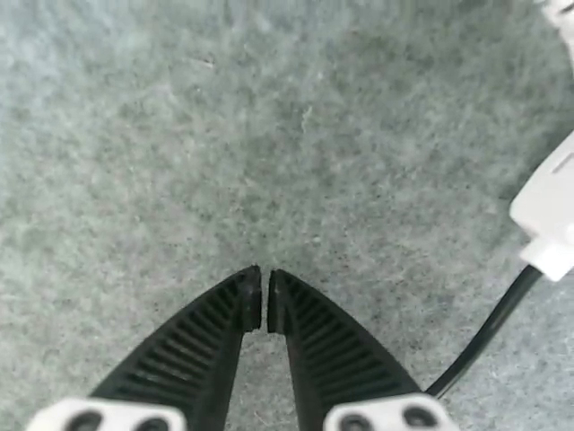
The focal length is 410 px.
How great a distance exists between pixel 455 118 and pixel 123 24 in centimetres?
9.2

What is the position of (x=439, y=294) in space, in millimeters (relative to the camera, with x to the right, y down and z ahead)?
(51, 27, 133)

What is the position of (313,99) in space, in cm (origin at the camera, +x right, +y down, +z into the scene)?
(0.8, -3.1, 11.1)

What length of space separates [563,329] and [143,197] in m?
0.145

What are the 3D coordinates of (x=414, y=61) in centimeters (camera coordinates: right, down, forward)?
(3.5, -4.0, 10.9)

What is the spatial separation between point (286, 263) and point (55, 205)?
0.070 metres

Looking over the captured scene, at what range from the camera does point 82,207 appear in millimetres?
119

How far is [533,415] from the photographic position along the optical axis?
0.494 ft

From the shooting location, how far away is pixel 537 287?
0.440 ft

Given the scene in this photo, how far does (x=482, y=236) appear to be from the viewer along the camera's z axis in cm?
12.6

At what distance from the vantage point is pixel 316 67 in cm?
10.8

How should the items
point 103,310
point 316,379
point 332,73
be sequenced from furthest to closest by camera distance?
point 103,310, point 332,73, point 316,379

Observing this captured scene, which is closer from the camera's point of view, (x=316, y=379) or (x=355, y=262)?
(x=316, y=379)

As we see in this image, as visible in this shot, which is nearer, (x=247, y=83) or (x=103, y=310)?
(x=247, y=83)

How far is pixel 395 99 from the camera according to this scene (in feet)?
0.366

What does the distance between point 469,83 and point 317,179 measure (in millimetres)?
48

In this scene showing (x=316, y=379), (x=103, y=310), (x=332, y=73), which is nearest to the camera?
(x=316, y=379)

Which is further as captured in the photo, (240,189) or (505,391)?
(505,391)

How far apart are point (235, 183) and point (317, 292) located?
39 millimetres

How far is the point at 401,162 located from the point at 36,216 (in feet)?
0.353

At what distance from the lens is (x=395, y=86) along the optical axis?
111 mm

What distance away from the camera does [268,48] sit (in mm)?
106

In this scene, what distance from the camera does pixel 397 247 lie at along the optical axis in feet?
0.415
